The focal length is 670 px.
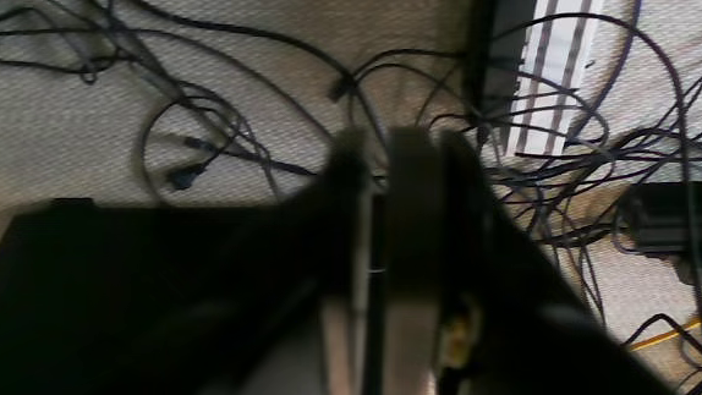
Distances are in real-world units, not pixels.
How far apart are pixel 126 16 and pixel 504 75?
38.0 cm

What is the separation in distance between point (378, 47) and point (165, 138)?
269 millimetres

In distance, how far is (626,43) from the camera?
2.206 ft

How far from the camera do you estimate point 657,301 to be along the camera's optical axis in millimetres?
913

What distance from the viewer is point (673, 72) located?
0.69m

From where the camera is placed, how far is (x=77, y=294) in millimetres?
712

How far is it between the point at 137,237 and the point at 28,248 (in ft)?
0.39

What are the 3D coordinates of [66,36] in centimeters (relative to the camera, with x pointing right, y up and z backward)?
(-28.6, 16.3, -69.6)

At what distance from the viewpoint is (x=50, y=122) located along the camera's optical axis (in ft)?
2.52

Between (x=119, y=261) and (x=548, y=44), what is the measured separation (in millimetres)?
511

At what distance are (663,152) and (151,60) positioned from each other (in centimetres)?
58.3

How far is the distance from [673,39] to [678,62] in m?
0.03

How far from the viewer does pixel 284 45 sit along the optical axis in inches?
27.09

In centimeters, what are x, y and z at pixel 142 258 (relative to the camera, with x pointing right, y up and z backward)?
(-23.1, -6.9, -75.4)

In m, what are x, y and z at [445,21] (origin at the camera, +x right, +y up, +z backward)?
(0.095, 0.173, -0.658)

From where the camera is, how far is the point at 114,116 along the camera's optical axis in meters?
0.76

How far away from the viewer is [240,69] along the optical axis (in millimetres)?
709

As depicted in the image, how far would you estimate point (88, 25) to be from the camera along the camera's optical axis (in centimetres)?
68.8
